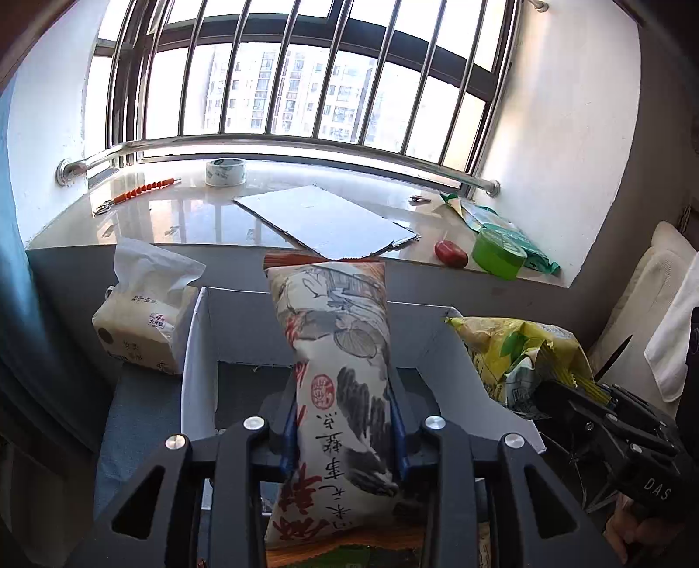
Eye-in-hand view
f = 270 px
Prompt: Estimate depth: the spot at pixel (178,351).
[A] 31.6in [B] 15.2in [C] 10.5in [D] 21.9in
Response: [C]

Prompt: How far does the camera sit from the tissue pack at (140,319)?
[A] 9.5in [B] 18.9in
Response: [A]

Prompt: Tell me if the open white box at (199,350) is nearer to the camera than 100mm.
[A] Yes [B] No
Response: [B]

